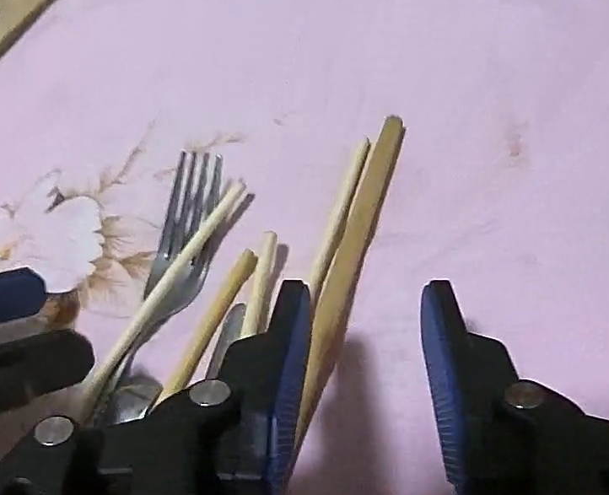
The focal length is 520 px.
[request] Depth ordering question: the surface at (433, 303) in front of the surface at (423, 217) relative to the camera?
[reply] Yes.
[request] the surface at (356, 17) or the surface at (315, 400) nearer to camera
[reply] Pretty sure it's the surface at (315, 400).
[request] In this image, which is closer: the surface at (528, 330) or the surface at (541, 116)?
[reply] Should be the surface at (528, 330).
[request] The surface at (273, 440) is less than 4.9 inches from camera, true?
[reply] Yes.
